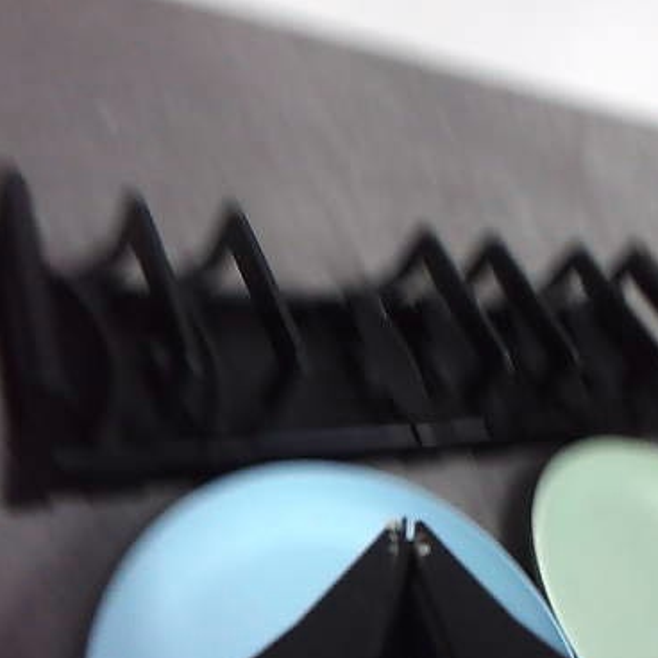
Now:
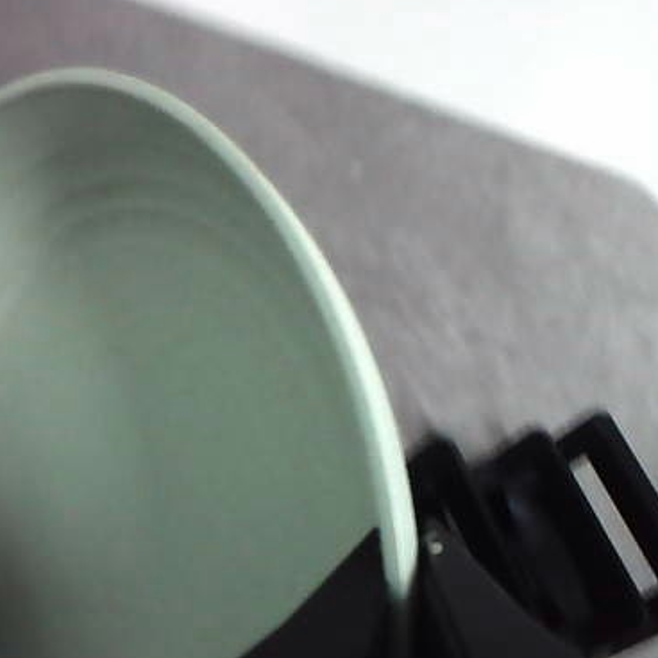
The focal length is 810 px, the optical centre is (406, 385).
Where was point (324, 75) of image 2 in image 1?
[414, 57]
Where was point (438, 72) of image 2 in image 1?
[511, 44]
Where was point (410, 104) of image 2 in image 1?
[490, 75]
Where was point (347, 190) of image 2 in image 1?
[435, 132]
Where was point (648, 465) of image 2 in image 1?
out of view
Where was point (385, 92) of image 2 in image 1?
[467, 67]
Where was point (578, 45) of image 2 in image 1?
[634, 5]
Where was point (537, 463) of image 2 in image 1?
[585, 279]
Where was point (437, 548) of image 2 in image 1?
on the gripper
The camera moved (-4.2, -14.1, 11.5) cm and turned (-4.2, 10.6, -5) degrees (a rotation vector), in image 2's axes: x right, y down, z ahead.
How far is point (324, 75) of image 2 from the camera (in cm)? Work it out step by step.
Same point in image 1: (414, 57)
Lens distortion: small
With the camera's turn undone = (414, 57) rotated by (4.2, -10.6, 5) degrees = (293, -24)
Shift in y = -24 − 75 = -99 px
Pixels from centre = -24 − 385 = -409 px
Depth = (focal length × move down − pixels from centre × move ahead) / shift = (810 × (-14.1) − (-409) × 11.5) / (-99) = (-11421 − (-4703.5)) / (-99) = -6717.5 / (-99) = 67.9 cm
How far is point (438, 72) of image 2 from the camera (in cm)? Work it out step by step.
Same point in image 1: (511, 44)
Lens distortion: small
With the camera's turn undone = (511, 44) rotated by (4.2, -10.6, 5) degrees = (394, -20)
Shift in y = -20 − 72 = -92 px
Pixels from centre = -20 − 385 = -405 px
Depth = (focal length × move down − pixels from centre × move ahead) / shift = (810 × (-14.1) − (-405) × 11.5) / (-92) = (-11421 − (-4657.5)) / (-92) = -6763.5 / (-92) = 73.5 cm
